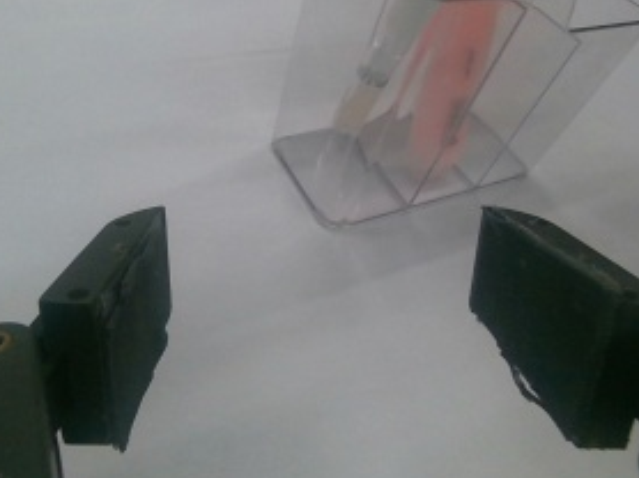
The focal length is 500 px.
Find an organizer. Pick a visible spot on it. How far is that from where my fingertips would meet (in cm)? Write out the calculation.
Where the fingertips would meet: pixel (315, 243), depth: about 11.2 cm
Organizer: pixel (470, 102), depth: about 17.7 cm
Forward = object depth - fingertip depth = 17.7 - 11.2 = 6.5 cm
Right of the fingertips: about 6.1 cm
Down from the fingertips: about -4.9 cm
Straight-line distance = sqrt(forward^2 + right^2 + down^2) = sqrt(6.5^2 + 6.1^2 + (-4.9)^2) = 10.2 cm
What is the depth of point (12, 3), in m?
0.277
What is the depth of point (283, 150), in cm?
22.7
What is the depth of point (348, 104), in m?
0.176
